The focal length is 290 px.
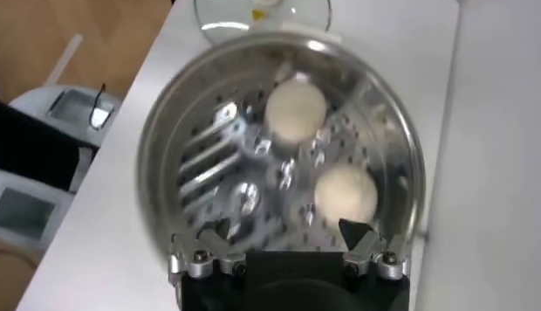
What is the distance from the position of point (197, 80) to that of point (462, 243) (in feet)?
1.492

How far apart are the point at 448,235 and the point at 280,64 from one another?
1.291ft

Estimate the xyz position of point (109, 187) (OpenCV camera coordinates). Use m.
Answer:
(-0.266, 0.053, 0.477)

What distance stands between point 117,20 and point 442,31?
1404 mm

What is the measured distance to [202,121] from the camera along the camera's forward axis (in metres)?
0.361

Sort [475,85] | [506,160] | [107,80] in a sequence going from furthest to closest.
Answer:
[107,80], [475,85], [506,160]

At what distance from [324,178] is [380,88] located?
11.9 cm

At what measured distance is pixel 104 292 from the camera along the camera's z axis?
43.5cm

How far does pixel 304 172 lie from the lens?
0.362 meters

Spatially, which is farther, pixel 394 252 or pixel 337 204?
pixel 337 204

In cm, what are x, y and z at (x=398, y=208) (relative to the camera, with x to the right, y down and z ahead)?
(14.0, 5.8, 31.5)

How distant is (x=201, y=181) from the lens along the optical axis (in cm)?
34.4

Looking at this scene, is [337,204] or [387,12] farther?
[387,12]

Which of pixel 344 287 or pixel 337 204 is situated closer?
pixel 344 287

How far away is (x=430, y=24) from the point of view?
2.101ft

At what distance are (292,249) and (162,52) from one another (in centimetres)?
44.2

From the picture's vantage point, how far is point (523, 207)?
0.366 metres

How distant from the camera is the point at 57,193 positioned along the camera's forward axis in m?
0.935

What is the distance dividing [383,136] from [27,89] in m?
1.532

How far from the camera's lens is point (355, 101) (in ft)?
1.221

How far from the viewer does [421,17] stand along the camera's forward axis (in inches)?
25.34

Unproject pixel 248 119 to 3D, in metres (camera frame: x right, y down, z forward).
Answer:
(-0.028, -0.046, 0.369)

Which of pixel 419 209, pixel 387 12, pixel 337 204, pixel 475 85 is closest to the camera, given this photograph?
pixel 419 209
